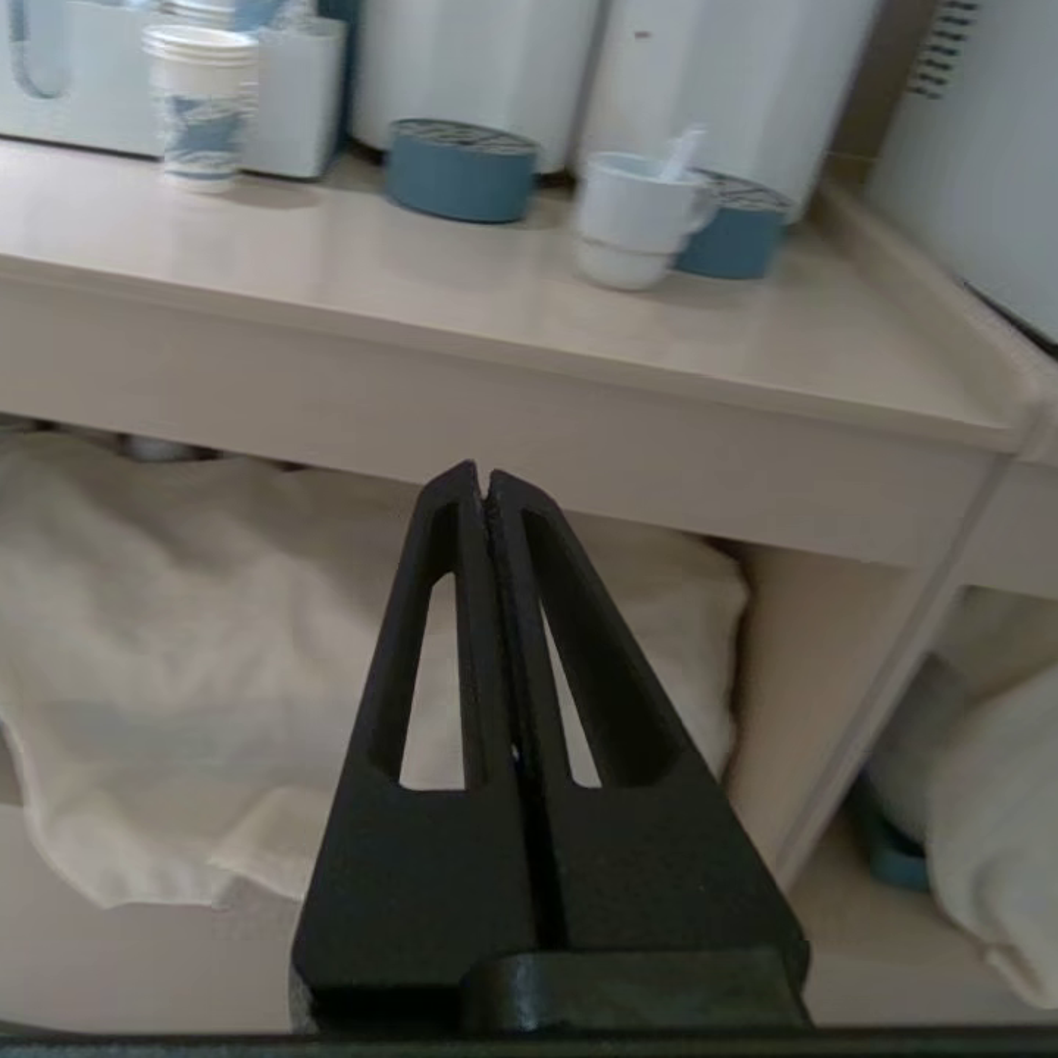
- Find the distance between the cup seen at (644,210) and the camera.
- Around 60.6 centimeters
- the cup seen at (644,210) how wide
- Around 7.5 centimeters
